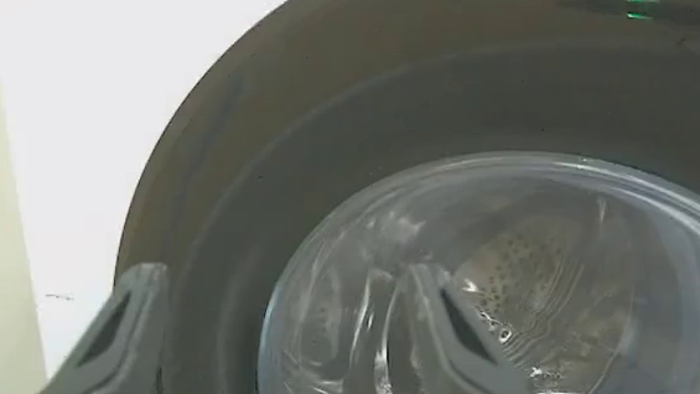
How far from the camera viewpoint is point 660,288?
43.3 centimetres

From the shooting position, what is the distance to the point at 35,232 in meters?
0.371

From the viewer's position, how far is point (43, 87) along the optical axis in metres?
0.360

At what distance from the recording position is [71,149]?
0.366 meters

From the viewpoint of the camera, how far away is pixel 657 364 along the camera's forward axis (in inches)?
17.52

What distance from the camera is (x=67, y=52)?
35.8cm
